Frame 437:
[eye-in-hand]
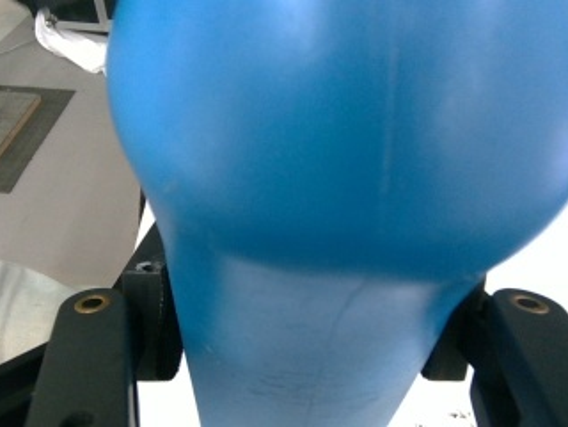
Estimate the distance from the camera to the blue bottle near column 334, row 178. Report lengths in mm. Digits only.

41

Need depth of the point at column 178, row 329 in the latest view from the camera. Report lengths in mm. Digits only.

80

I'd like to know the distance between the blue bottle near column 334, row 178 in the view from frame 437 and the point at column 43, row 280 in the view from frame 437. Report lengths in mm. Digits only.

494

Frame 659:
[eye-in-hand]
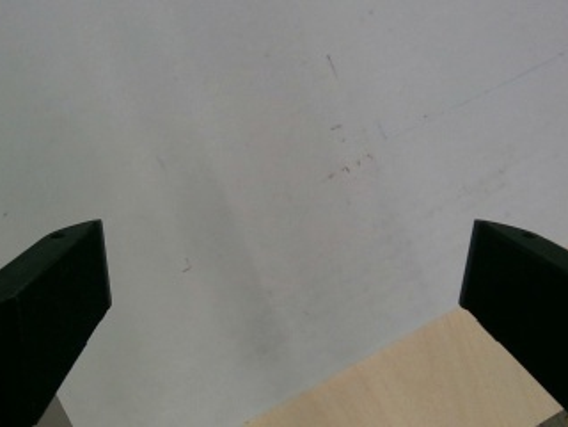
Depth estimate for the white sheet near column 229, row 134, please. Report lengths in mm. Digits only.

234

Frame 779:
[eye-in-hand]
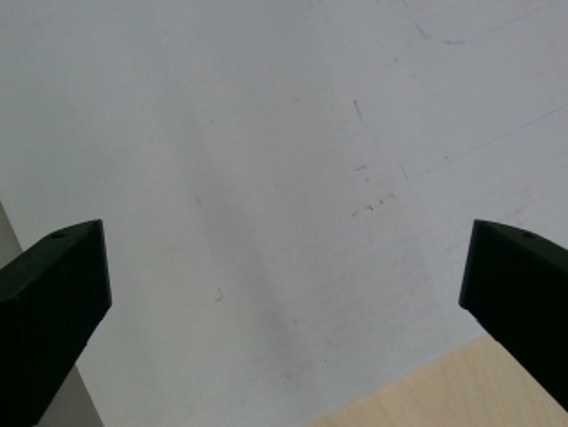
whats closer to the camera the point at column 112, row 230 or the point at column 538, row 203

point at column 112, row 230

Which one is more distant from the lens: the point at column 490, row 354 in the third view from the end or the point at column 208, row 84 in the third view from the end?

point at column 490, row 354 in the third view from the end

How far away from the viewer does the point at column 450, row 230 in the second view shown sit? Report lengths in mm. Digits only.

264

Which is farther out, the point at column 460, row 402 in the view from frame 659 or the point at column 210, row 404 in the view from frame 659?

point at column 460, row 402 in the view from frame 659

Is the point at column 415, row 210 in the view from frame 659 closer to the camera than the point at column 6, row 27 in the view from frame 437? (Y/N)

Y.

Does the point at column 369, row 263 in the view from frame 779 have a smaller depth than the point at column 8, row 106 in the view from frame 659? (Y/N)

N.

